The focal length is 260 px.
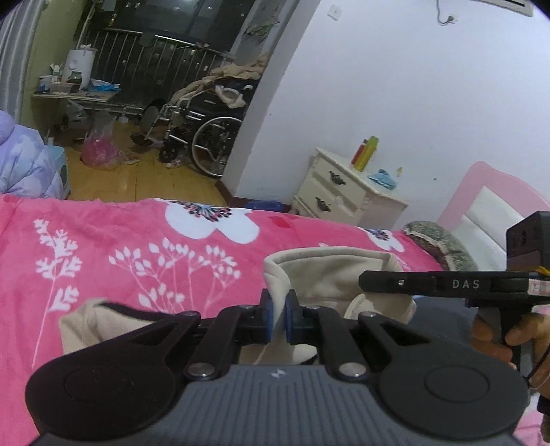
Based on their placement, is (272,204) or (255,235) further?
(272,204)

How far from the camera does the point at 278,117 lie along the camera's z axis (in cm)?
141.0

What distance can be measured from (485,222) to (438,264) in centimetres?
41.2

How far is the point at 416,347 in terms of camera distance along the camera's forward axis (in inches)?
2.50

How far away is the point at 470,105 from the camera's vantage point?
1.02m

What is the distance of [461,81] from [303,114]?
3.481 feet

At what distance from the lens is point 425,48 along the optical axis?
1.16m

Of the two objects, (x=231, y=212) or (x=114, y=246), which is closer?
(x=114, y=246)

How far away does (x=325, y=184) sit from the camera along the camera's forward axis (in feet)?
5.06

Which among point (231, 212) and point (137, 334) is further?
point (231, 212)

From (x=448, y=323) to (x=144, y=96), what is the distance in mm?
3146

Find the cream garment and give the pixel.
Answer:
[327, 274]

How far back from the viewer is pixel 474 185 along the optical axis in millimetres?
1033

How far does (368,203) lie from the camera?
4.276 ft

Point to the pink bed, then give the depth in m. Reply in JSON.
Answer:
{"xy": [120, 247], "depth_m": 0.345}

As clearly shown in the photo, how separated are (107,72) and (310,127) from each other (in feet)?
7.70

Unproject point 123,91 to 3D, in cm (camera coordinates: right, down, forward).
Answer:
(-169.4, -160.5, 213.5)

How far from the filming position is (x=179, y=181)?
167.8 cm

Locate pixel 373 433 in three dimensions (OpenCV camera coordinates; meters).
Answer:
(0.019, 0.040, 0.037)
